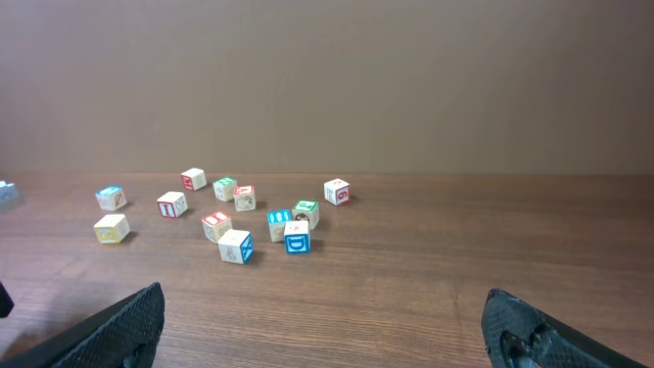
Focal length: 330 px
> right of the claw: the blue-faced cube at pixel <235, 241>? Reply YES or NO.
NO.
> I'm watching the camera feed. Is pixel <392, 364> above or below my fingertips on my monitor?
Below.
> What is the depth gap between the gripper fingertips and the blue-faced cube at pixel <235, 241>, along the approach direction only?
26.1 centimetres.
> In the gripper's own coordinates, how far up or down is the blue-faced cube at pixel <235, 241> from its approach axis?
15.9 centimetres down.
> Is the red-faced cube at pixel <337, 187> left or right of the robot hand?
Right.
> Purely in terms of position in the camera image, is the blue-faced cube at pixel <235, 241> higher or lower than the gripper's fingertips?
Higher.
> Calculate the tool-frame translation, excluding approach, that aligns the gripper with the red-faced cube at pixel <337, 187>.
1.8 centimetres right / 14.8 centimetres down.
